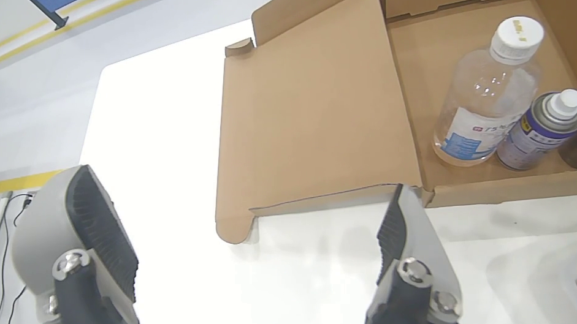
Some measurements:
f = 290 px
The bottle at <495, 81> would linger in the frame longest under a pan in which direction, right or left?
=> right
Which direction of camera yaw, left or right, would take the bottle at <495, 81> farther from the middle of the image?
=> left
